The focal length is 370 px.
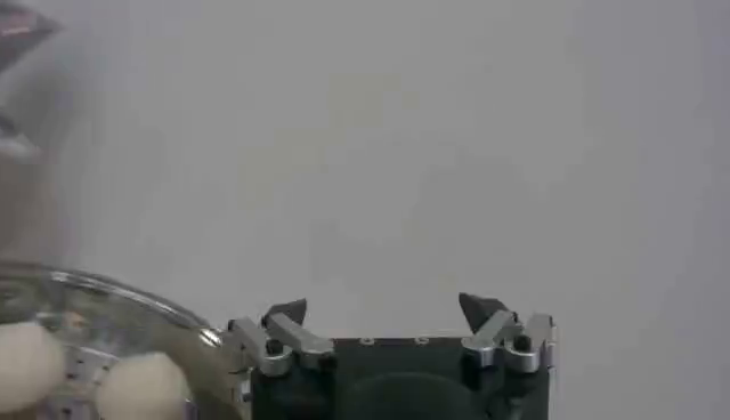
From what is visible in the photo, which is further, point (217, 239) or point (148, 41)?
point (148, 41)

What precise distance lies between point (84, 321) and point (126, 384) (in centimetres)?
9.2

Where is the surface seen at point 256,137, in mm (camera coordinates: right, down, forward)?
(-208, -145, 694)

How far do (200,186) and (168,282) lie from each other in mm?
187

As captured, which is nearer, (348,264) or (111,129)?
(348,264)

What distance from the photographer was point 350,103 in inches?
24.73

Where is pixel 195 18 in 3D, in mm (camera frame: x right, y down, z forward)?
(-402, -459, 860)

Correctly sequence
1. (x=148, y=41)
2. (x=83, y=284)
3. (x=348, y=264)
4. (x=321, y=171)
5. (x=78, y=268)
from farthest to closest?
(x=148, y=41), (x=78, y=268), (x=321, y=171), (x=348, y=264), (x=83, y=284)

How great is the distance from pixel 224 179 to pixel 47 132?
633 mm

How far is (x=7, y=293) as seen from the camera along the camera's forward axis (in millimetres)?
321

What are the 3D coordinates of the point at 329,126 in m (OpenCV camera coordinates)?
(-0.066, -0.152, 0.634)

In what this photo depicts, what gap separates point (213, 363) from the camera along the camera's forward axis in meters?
0.367

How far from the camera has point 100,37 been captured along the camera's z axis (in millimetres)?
981

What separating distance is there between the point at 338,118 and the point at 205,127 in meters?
0.305

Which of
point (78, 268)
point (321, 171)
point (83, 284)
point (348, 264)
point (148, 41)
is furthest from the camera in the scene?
point (148, 41)

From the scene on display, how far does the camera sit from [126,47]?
0.931 meters

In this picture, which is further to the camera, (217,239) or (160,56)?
(160,56)

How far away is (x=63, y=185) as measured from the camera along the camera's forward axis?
876 mm

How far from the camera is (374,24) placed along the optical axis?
660 mm

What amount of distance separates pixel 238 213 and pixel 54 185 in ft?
1.906

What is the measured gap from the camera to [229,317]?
1.999ft

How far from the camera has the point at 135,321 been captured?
37.8cm

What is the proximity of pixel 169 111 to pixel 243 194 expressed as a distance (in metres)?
0.316
